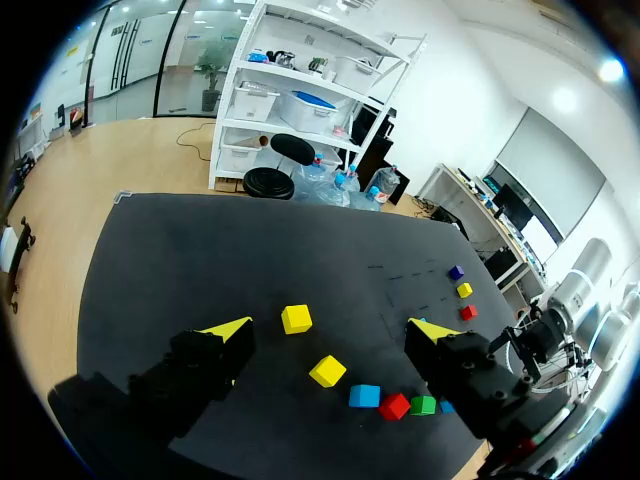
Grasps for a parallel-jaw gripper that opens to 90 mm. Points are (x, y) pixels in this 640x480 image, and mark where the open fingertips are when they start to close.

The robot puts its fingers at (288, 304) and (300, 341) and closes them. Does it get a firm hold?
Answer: Yes

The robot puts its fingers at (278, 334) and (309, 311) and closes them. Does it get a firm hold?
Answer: Yes

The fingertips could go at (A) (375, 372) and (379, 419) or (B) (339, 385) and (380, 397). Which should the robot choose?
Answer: B

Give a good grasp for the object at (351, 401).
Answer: [[360, 372], [363, 422]]

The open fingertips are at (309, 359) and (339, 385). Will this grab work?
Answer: Yes

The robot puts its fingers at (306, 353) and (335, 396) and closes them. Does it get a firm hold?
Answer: Yes

